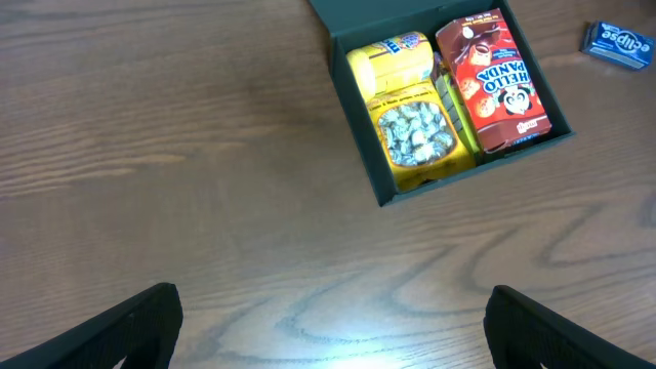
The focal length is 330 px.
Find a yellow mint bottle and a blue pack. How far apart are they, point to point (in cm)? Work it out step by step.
Yellow mint bottle: at (391, 63), depth ≈ 35.3 cm
Blue pack: at (613, 44), depth ≈ 42.0 cm
Offset across the image ≈ 30.0 cm
Depth offset = 42.0 − 35.3 = 6.7 cm
Distance = √(offset across the image² + depth offset²) = √(30.0² + 6.7²) = 30.7 cm
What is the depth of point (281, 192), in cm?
39.5
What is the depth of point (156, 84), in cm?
41.6
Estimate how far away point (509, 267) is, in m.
0.387
